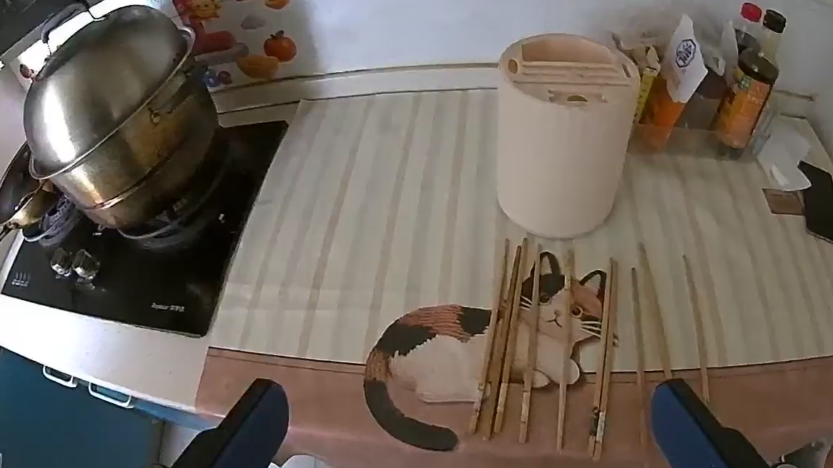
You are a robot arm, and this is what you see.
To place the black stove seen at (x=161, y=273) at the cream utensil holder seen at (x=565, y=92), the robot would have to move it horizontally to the right in the image.
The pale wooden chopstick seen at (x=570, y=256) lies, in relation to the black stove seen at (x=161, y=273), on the right side of it in the image.
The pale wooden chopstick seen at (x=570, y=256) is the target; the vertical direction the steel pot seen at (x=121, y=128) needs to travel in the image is down.
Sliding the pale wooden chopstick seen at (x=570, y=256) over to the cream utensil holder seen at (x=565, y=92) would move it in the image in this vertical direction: up.
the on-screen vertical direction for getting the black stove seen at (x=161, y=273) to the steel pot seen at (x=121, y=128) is up
